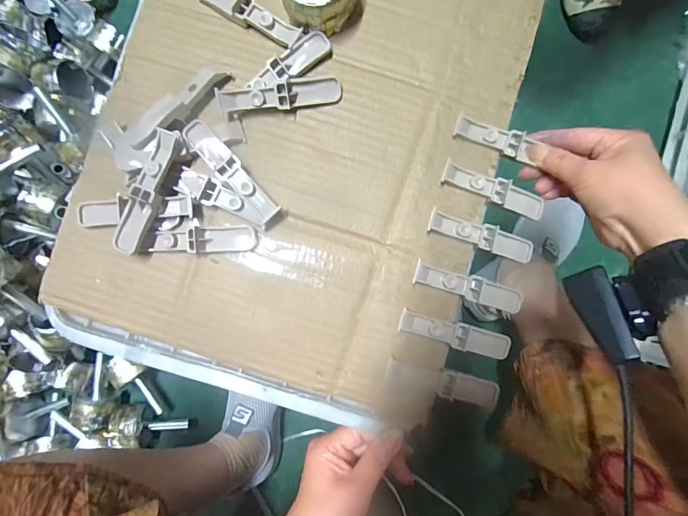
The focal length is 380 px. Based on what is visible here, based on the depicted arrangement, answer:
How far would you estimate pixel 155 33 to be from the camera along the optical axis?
335 mm

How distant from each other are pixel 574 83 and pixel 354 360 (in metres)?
0.612

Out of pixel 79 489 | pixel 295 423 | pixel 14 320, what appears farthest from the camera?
pixel 295 423

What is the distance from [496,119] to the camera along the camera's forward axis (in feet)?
1.086

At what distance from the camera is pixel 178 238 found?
1.032 feet

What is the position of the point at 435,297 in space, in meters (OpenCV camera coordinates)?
(0.075, 0.032, 0.315)

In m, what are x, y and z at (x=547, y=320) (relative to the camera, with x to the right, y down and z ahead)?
(0.228, 0.070, 0.432)

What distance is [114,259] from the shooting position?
0.327 meters

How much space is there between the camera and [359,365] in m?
0.317

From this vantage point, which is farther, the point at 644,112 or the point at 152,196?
the point at 644,112

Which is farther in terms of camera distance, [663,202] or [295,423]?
[295,423]

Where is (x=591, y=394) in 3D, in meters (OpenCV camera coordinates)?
(0.217, 0.120, 0.337)

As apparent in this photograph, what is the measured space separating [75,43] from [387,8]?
50.2 cm

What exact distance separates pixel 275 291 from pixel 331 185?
0.330 feet

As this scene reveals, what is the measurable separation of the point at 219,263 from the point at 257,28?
20.1 centimetres

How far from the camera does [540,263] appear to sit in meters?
0.513

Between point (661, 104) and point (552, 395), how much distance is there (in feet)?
1.884

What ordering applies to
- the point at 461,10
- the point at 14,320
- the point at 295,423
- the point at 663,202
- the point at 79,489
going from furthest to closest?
the point at 295,423 → the point at 14,320 → the point at 461,10 → the point at 79,489 → the point at 663,202

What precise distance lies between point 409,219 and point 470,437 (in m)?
0.455

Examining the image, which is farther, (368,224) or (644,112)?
(644,112)

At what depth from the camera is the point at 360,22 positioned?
0.333 metres

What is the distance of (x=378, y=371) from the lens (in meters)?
0.315

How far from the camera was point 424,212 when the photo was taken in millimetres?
323
